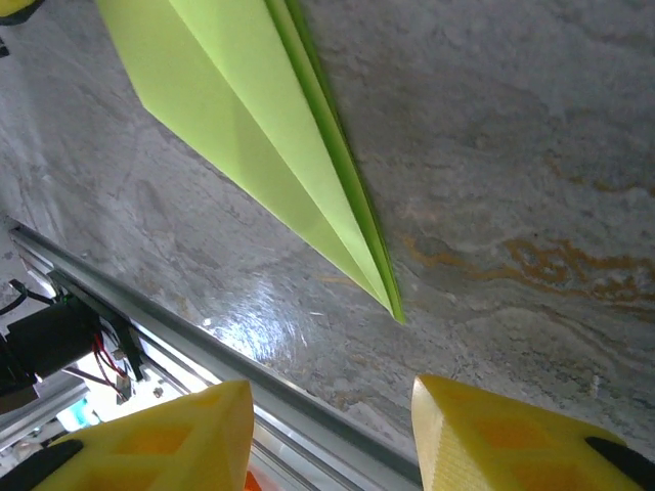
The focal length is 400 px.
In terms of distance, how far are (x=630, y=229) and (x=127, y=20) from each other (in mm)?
168

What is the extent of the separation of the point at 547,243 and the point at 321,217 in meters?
0.061

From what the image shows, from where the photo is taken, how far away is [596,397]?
0.282ft

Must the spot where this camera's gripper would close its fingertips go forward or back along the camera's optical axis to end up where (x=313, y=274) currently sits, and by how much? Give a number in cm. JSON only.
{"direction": "forward", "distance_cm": 4.2}

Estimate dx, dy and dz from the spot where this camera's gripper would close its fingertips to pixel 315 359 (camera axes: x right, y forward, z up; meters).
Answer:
(-0.006, 0.064, -0.009)

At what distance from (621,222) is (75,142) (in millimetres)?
272

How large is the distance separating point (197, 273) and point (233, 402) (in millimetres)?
130

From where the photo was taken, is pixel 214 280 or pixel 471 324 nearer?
pixel 471 324

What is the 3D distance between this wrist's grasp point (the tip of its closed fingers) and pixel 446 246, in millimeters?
45

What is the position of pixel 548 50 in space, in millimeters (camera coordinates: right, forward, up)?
(37, 66, 33)

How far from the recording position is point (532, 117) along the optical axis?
7.2 cm

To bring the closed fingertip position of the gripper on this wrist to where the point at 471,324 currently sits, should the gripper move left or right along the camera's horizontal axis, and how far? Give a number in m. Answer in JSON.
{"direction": "right", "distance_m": 0.035}

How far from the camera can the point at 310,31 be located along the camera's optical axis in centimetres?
9.6

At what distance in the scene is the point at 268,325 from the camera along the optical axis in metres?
0.171

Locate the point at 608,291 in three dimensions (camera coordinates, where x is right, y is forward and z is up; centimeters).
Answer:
(5.3, 7.5, -0.9)

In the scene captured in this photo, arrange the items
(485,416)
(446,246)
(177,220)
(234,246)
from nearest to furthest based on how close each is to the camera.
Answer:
(485,416)
(446,246)
(234,246)
(177,220)

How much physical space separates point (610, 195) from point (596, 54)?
2.3cm

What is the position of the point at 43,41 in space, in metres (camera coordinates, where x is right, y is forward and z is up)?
(-0.149, 0.206, 0.107)

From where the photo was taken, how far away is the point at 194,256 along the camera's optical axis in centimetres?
19.2

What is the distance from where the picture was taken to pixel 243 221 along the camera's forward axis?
151 mm

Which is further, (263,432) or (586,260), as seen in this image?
(263,432)

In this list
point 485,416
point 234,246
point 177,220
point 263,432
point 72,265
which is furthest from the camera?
point 72,265

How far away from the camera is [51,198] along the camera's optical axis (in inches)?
13.20

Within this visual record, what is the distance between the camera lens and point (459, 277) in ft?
0.318

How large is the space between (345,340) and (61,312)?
1.193ft

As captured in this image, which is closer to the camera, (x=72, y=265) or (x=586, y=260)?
(x=586, y=260)

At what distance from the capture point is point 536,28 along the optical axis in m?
0.066
